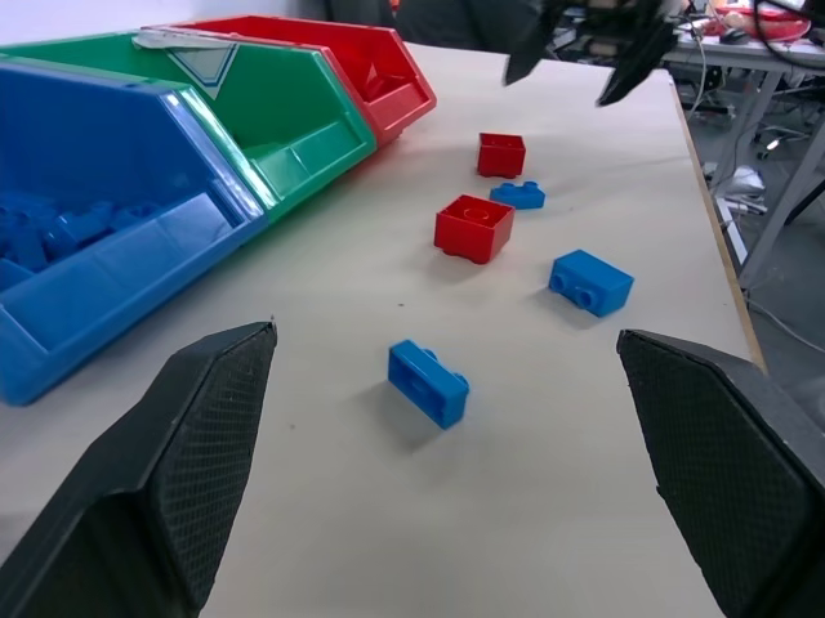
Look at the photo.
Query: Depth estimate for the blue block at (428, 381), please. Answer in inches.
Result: 7 in
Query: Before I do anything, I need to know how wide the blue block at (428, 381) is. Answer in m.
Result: 0.02 m
